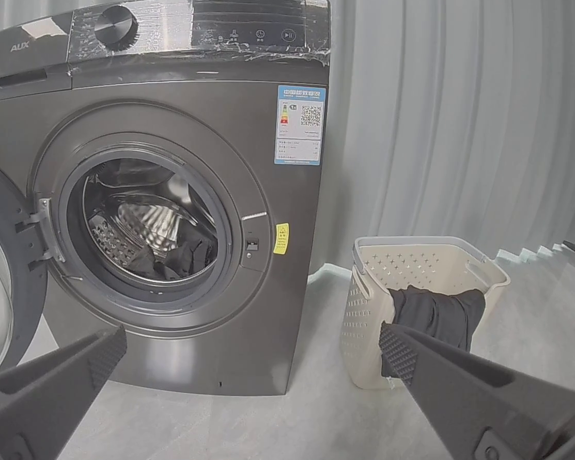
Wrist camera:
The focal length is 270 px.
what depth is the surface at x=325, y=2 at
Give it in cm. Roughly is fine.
29 centimetres
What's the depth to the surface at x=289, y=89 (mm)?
330 millimetres
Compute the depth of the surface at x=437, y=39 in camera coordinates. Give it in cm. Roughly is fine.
78 centimetres
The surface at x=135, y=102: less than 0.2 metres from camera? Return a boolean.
False
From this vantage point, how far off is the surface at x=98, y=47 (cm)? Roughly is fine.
26 centimetres
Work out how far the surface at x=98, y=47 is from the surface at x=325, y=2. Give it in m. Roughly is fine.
0.32 metres
